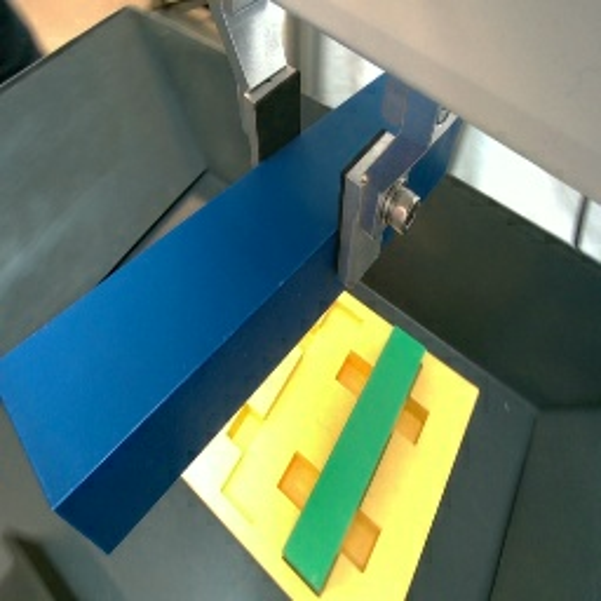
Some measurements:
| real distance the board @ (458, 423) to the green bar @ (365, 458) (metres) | 0.11 |
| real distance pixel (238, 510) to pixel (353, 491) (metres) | 0.11 |
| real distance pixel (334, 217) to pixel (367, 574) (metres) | 0.27 |
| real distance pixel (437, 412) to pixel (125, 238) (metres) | 0.44 |
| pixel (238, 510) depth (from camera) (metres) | 0.34 |
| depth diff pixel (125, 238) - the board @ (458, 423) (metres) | 0.15 |
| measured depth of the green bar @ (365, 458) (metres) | 0.33 |
